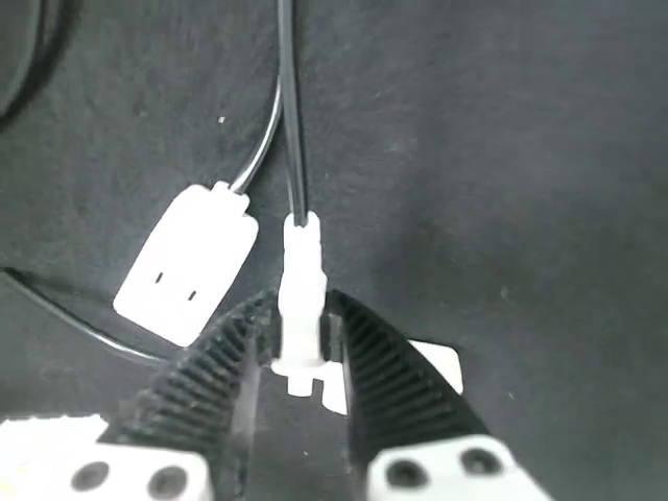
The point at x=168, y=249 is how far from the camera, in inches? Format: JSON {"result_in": 5.9}
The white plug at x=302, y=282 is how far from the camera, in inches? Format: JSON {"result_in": 4.7}
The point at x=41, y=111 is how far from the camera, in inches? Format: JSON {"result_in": 5.8}
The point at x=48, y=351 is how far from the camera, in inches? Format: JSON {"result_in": 7.6}
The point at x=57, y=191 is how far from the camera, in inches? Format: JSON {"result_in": 6.3}
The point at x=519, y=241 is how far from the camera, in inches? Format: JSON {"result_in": 6.4}
